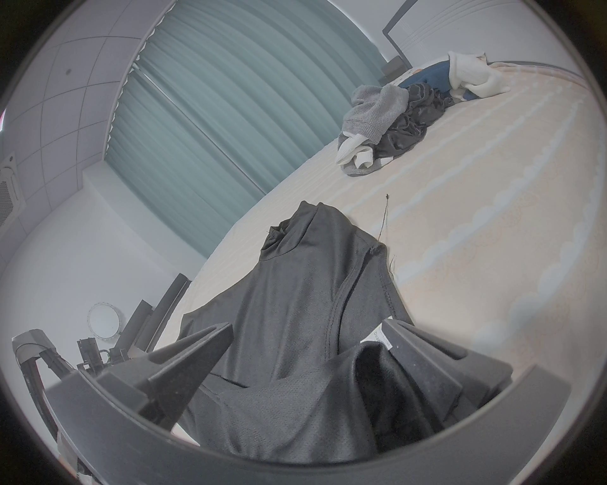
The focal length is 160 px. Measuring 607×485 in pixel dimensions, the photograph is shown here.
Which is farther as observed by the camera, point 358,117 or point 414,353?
point 358,117

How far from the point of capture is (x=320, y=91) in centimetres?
105.3

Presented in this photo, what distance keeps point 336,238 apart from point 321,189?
0.839 feet

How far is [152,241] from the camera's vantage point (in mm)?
1865

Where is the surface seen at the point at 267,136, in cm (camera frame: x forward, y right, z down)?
(131.9, -32.2, -96.6)

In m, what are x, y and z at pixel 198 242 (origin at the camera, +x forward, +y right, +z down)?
(2.256, -1.603, 0.007)

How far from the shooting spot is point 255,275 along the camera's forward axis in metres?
0.31

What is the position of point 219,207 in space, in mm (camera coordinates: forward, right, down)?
(1837, -1016, -428)

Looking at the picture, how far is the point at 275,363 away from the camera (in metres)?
0.14

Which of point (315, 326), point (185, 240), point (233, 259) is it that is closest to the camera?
point (315, 326)

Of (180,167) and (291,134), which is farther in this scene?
(180,167)

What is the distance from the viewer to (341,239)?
0.617 ft

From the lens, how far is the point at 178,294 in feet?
6.25

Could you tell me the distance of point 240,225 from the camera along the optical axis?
1049 millimetres

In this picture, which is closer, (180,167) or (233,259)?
(233,259)

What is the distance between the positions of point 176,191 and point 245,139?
1.17 metres

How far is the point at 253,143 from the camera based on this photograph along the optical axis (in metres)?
1.36

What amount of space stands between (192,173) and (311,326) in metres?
2.08

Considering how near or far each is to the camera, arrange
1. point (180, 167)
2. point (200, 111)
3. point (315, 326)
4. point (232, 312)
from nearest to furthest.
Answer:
point (315, 326), point (232, 312), point (200, 111), point (180, 167)

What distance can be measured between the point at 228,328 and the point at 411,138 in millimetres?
373

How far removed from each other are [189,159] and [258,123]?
2.895ft

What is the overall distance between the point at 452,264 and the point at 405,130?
11.06 inches

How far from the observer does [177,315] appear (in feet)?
2.17
